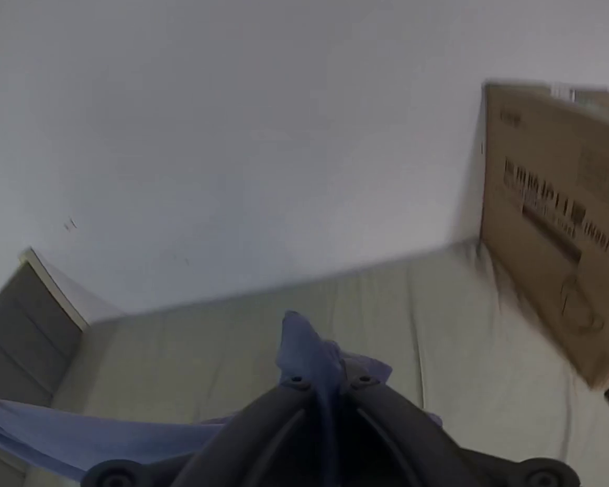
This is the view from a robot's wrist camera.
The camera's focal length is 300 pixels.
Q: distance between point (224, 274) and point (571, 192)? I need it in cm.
90.0 centimetres
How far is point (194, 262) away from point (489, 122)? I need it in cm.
91.6 centimetres
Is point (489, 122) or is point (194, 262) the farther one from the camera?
Point (194, 262)
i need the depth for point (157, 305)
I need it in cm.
93.2 centimetres
